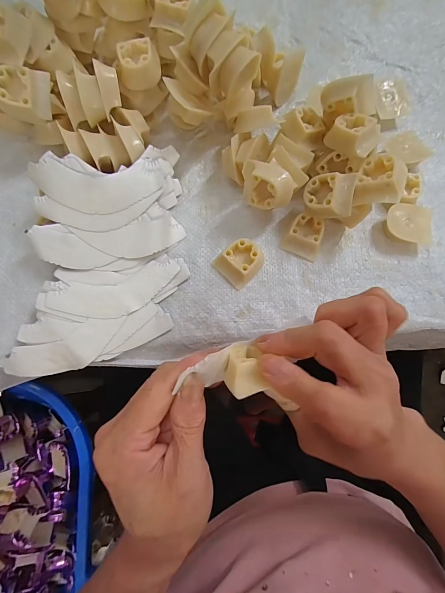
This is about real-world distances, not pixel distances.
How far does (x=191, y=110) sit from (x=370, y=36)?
10.17 inches

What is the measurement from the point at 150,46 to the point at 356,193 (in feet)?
0.748

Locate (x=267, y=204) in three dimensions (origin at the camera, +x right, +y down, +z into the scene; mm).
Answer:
(40, -83, 266)

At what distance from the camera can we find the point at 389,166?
245 millimetres

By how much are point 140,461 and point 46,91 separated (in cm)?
31.6

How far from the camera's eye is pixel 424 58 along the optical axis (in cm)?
34.7

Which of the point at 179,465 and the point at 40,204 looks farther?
the point at 40,204

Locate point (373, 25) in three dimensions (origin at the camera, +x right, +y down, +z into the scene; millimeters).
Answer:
(180, -322, 349)

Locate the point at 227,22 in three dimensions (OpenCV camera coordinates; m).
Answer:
(0.004, -0.224, 0.240)

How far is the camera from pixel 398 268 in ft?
0.962

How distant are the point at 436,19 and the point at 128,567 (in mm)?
616

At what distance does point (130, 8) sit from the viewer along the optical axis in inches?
10.87

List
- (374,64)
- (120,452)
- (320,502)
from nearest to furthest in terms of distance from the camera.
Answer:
(120,452) < (320,502) < (374,64)

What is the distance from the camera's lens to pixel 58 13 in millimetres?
268

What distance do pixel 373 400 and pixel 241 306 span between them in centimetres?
15.1

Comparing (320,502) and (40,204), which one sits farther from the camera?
(320,502)

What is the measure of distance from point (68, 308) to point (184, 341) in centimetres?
10.8

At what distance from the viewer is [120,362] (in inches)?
10.81

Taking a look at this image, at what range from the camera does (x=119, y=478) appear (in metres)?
0.144

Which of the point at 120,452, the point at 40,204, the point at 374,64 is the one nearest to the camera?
the point at 120,452

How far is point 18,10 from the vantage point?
249 millimetres

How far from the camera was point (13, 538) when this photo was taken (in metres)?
0.317

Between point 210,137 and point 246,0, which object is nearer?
point 210,137
